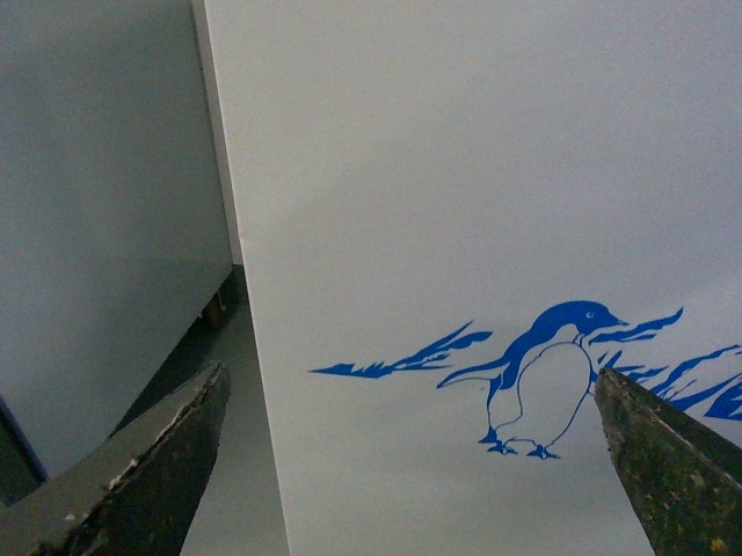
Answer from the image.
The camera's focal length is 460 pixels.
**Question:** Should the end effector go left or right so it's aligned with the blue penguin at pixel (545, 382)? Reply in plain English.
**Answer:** Right.

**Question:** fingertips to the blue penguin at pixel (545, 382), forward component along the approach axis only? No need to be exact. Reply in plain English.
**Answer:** Roughly 0.14m.

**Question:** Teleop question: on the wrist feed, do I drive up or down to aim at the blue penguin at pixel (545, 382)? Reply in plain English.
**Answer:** Direction: down.

